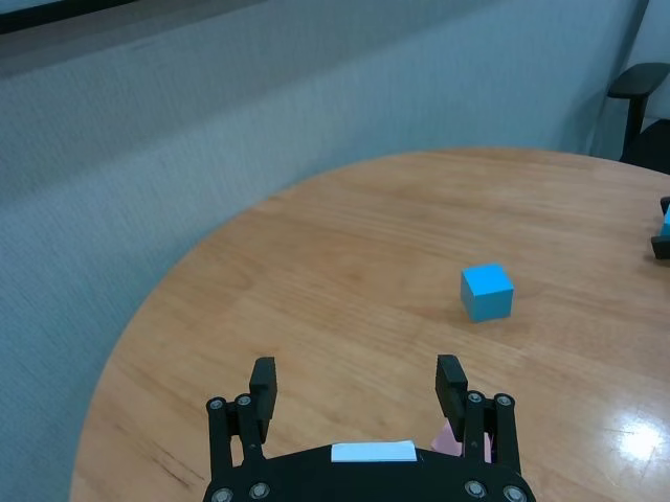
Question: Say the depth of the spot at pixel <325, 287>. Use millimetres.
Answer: Depth: 383 mm.

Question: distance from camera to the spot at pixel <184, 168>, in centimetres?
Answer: It's about 44.7 cm away.

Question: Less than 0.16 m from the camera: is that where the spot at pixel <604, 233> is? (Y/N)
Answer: N.

